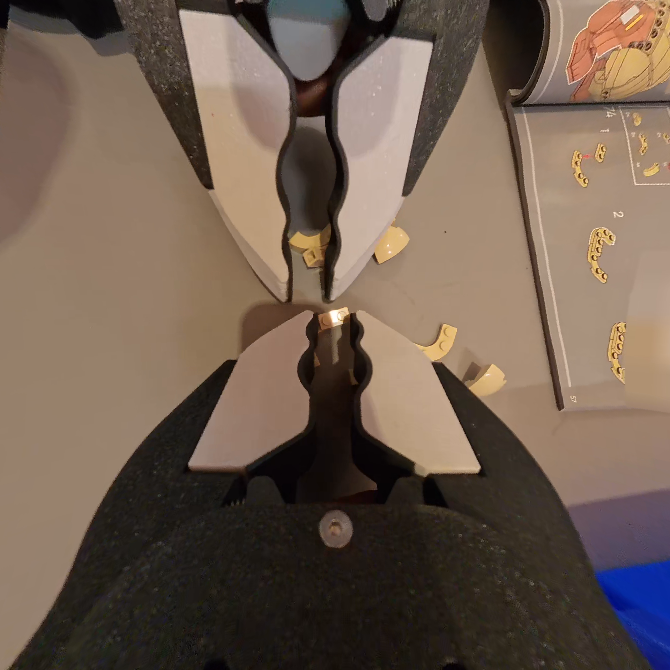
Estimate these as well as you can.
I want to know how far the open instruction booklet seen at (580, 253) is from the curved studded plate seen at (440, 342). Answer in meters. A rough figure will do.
Approximately 0.10m.
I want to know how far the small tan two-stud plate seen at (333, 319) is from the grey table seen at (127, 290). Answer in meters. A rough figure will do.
Approximately 0.11m.
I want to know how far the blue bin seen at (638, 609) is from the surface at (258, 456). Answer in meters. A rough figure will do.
Approximately 0.16m.
